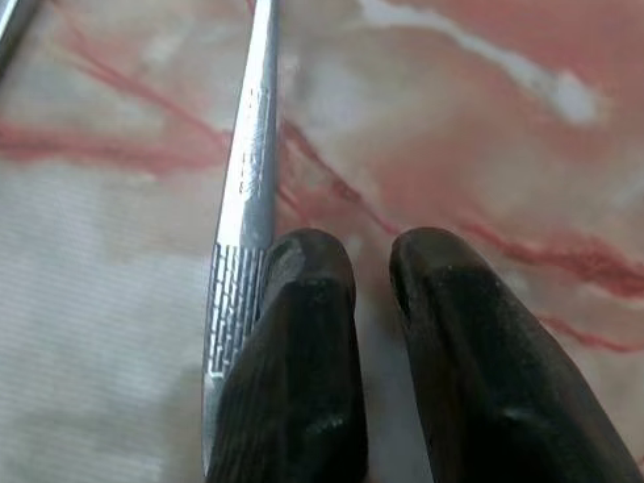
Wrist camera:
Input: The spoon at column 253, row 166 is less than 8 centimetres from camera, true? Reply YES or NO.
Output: NO.
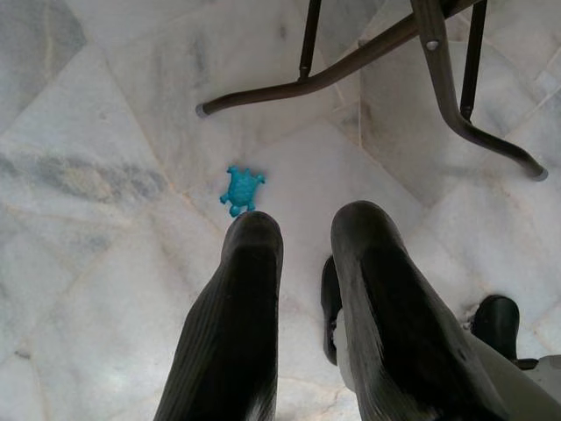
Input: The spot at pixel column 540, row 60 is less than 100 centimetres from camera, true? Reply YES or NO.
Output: YES.
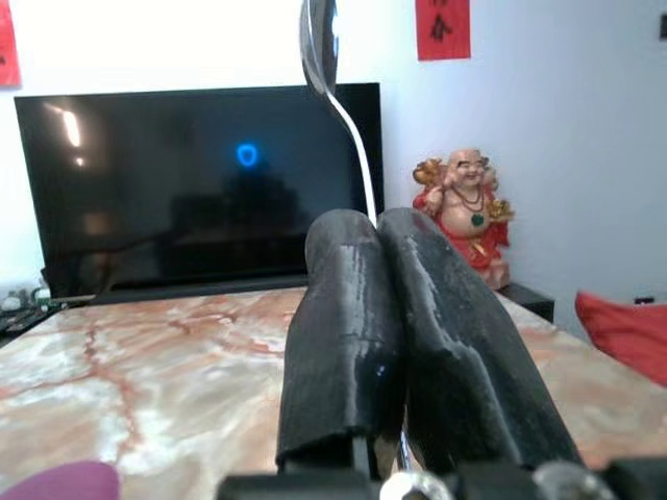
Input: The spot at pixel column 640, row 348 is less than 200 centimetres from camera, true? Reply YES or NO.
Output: YES.
